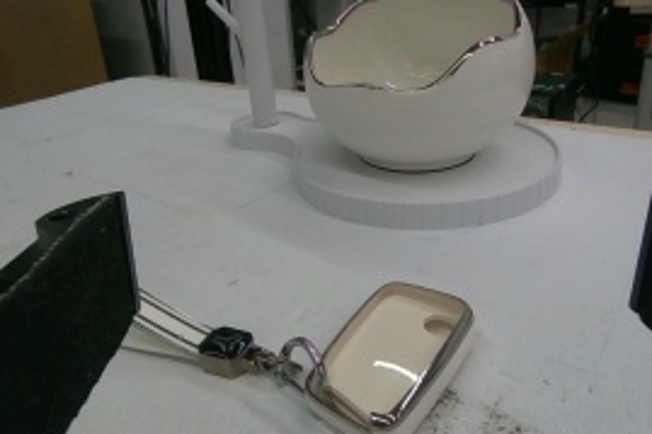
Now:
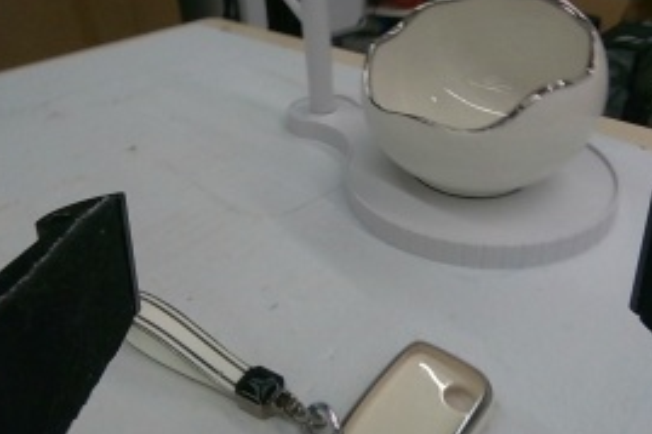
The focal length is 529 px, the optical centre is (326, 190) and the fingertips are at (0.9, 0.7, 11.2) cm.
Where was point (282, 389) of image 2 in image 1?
[251, 344]
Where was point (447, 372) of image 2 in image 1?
[423, 306]
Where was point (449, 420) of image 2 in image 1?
[432, 345]
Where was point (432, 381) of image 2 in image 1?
[410, 315]
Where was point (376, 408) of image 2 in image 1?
[355, 343]
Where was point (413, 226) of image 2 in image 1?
[370, 197]
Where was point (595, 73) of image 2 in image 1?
[522, 32]
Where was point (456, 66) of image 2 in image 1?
[391, 58]
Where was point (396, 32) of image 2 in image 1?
[334, 28]
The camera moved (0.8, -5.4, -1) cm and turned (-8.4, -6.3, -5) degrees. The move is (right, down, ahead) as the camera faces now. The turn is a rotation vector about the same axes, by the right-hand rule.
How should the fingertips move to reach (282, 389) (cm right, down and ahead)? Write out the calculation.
Same point in image 1: (251, 344)
Lens distortion: small
Without the rotation = (251, 344) rotated by (8.4, 6.3, 5) degrees = (302, 257)
Shift in y = 257 - 389 = -132 px
Pixels from centre = 257 - 190 = 67 px
Depth = (focal length * move down - pixels from centre * move ahead) / shift = (529 * (-5.4) - 67 * (-1)) / (-132) = (-2856.6 - (-67)) / (-132) = -2789.6 / (-132) = 21.1 cm
Right of the camera = (x - centre x) * depth / focal length = (282 - 326) * 21.1 / 529 = -1.8 cm
Down from the camera = (y - centre y) * depth / focal length = (389 - 190) * 21.1 / 529 = 7.9 cm
From the fingertips = (right, down, depth) - fingertips = (-1.8, 7.9, 21.1) - (0.9, 0.7, 11.2) = (-2.7, 7.2, 9.9) cm
Would closing now pinch that exact spot? no
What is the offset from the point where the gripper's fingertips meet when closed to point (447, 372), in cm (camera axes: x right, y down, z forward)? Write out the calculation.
Same point in image 1: (423, 306)
Lens distortion: small
Without the rotation = (423, 306) rotated by (8.4, 6.3, 5) degrees = (474, 239)
Shift in y = 239 - 372 = -133 px
Pixels from centre = 239 - 190 = 49 px
Depth = (focal length * move down - pixels from centre * move ahead) / shift = (529 * (-5.4) - 49 * (-1)) / (-133) = (-2856.6 - (-49)) / (-133) = -2807.6 / (-133) = 21.1 cm
Right of the camera = (x - centre x) * depth / focal length = (447 - 326) * 21.1 / 529 = 4.8 cm
Down from the camera = (y - centre y) * depth / focal length = (372 - 190) * 21.1 / 529 = 7.3 cm
From the fingertips = (right, down, depth) - fingertips = (4.8, 7.3, 21.1) - (0.9, 0.7, 11.2) = (3.9, 6.6, 9.9) cm
Would closing now pinch that exact spot? no
